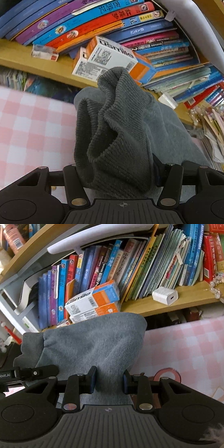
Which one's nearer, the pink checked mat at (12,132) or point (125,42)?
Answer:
the pink checked mat at (12,132)
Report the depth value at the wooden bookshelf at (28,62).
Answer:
That's 23.8 cm.
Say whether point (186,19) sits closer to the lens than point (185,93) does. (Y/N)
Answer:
Y
